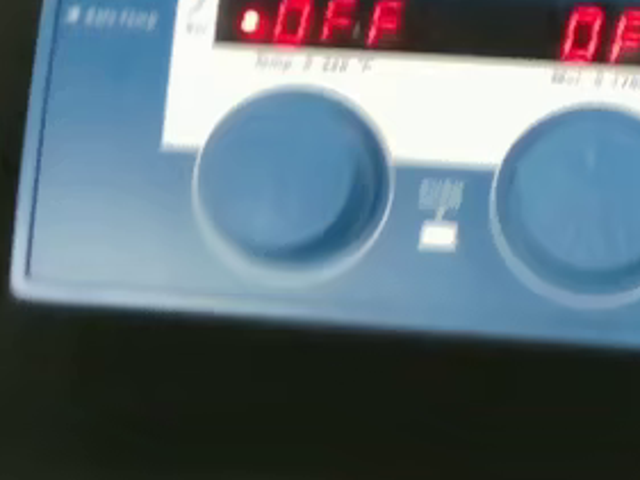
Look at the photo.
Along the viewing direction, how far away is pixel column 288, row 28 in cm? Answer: 30.4 centimeters.
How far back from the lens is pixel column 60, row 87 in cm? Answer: 31.2 centimeters.
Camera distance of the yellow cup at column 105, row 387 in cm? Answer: Not in frame.
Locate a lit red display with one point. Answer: column 458, row 28
